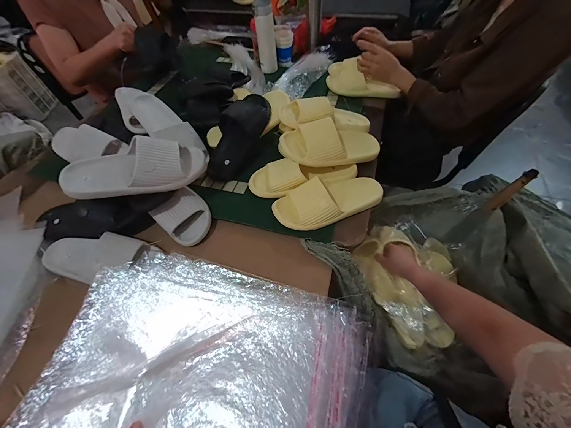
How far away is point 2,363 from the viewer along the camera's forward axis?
41.7 centimetres

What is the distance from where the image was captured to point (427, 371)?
1.890ft

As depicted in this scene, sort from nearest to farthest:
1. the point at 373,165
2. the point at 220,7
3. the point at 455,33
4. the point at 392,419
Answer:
the point at 392,419
the point at 373,165
the point at 455,33
the point at 220,7

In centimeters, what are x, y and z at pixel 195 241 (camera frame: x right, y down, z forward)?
(-19.4, 6.0, 54.3)

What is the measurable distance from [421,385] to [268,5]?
3.702ft

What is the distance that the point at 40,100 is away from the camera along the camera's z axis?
79.09 inches

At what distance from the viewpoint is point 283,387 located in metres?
0.380

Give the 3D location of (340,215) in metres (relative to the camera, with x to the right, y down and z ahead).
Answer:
(0.117, 0.003, 0.536)

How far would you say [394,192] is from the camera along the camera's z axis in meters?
0.948

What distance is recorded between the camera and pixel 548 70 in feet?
2.045

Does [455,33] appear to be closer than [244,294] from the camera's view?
No

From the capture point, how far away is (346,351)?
41.6cm

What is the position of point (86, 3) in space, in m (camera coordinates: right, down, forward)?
(-0.692, -0.733, 0.876)

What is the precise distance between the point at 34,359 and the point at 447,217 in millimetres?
1031

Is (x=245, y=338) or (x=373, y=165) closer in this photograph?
(x=245, y=338)

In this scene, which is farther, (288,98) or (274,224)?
(288,98)

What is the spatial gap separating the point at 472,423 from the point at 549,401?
10.26 inches

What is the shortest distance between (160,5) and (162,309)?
1984mm

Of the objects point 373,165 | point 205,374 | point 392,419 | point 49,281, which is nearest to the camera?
point 205,374

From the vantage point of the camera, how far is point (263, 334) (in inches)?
16.51

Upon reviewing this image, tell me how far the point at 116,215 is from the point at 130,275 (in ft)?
0.499

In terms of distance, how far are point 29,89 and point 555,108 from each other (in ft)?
12.394

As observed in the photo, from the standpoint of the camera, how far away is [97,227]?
1.772 ft
